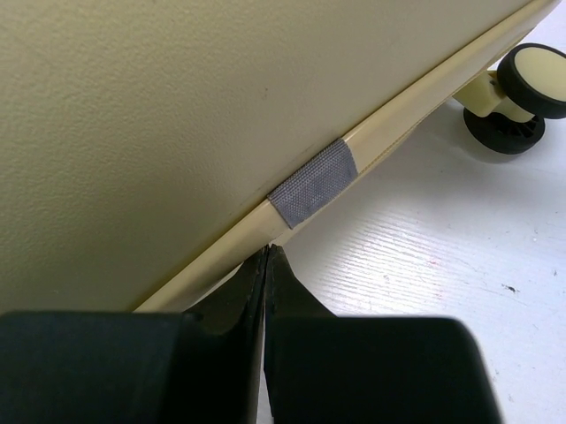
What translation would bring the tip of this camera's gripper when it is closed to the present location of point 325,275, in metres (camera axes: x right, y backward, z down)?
(0.036, -0.088, 0.023)

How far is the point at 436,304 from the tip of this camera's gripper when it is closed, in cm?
13.8

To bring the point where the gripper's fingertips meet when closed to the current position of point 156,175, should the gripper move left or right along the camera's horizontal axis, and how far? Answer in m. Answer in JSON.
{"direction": "left", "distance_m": 0.028}

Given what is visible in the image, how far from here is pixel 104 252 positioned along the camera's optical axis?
0.10 m

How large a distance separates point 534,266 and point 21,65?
27.7 cm

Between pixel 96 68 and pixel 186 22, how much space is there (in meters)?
0.02

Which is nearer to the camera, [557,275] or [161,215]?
[161,215]

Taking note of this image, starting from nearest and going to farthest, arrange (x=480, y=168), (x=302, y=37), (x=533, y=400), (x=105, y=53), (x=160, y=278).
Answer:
(x=105, y=53)
(x=302, y=37)
(x=160, y=278)
(x=533, y=400)
(x=480, y=168)

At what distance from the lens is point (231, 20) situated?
81 mm

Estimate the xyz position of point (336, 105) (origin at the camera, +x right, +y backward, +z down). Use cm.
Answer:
(1.8, -11.8, -3.8)

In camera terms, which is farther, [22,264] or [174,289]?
[174,289]

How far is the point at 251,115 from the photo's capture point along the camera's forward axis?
0.10 meters

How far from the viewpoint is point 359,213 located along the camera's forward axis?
0.25 meters

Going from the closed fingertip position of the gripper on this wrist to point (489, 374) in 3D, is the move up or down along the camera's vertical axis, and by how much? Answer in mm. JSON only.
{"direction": "down", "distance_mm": 80}

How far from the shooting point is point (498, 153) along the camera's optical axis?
25.1cm

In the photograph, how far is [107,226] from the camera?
9.3 centimetres

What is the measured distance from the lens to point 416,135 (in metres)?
0.26

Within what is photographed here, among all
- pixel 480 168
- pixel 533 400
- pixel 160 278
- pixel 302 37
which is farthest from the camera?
pixel 480 168

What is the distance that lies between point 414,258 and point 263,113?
174 millimetres

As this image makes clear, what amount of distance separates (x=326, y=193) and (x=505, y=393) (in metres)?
0.18

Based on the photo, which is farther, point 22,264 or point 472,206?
point 472,206

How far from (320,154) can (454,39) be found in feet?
0.25

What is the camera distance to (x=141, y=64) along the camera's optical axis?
0.07m

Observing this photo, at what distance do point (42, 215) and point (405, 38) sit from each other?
0.12 metres

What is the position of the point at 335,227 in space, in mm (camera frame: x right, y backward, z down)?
(37, -246, 7)

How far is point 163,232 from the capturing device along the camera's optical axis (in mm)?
105

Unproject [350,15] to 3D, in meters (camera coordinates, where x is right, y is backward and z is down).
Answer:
(0.020, -0.100, -0.059)
